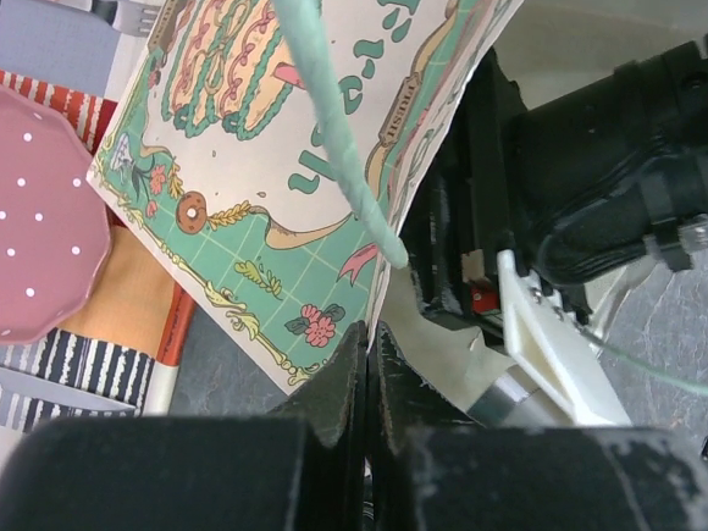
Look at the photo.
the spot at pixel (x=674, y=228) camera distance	0.138 meters.
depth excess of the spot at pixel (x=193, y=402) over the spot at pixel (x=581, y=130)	0.244 meters.
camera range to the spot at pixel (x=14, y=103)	0.369 meters.
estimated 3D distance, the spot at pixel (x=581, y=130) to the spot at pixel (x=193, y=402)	0.348 meters.
